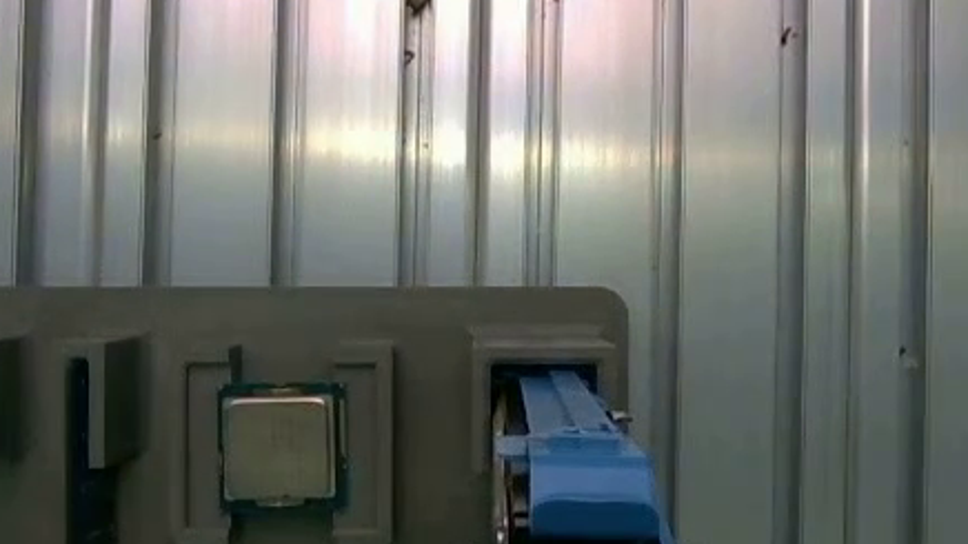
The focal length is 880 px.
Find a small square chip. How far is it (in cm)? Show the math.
Position in the image: (283, 460)
Edges: (280, 387), (280, 507)
Apparent size = 507 - 387 = 120 px
Actual size: about 3.5 cm
Depth = focal length * actual size / apparent size = 880 * 3.5 / 120 = 25.7 cm
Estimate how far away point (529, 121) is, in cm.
27.8
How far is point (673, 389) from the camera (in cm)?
27.7
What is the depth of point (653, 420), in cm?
27.7
